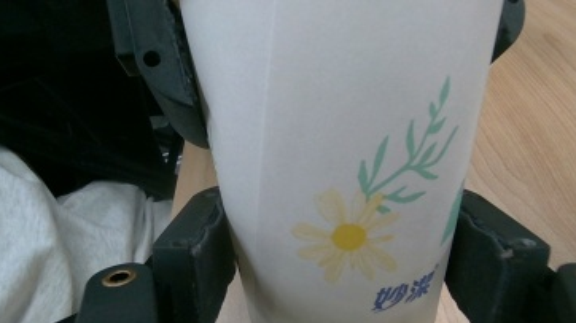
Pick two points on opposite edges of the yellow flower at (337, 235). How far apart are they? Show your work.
Real span ≈ 1.9 cm
Opposite edges: (293, 233), (390, 239)
Span in pixels = √((390 − 293)² + (239 − 233)²) = 97 px
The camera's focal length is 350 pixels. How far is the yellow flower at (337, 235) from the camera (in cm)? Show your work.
Depth = focal length × real span ÷ span in pixels = 350 × 1.9 ÷ 97 = 6.9 cm
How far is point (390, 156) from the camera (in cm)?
6.1
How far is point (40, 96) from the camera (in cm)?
33.5
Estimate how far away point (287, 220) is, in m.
0.069
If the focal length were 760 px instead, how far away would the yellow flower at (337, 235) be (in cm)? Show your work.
Depth = focal length × real span ÷ span in pixels = 760 × 1.9 ÷ 97 = 14.9 cm
